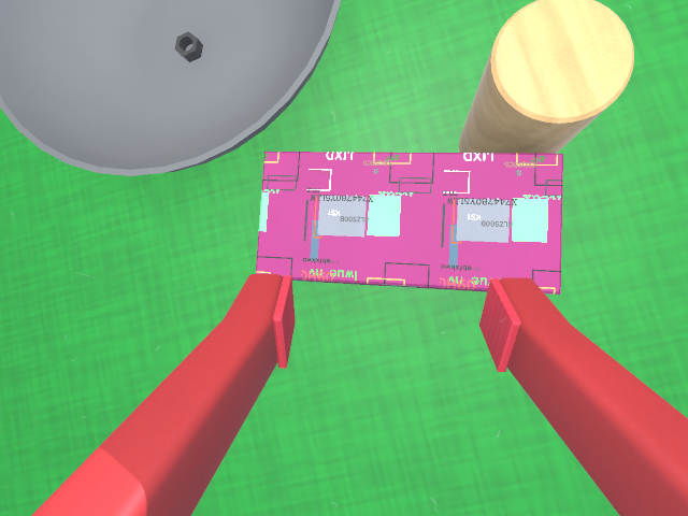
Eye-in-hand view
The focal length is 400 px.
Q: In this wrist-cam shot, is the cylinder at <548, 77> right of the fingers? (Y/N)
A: Y
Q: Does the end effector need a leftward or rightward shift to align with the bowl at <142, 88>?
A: left
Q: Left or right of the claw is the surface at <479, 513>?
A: right
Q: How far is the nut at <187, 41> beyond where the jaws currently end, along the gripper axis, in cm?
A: 18.1
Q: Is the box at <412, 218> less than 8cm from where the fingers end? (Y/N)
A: Y
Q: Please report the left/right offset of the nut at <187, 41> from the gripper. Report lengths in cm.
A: 10.6 to the left
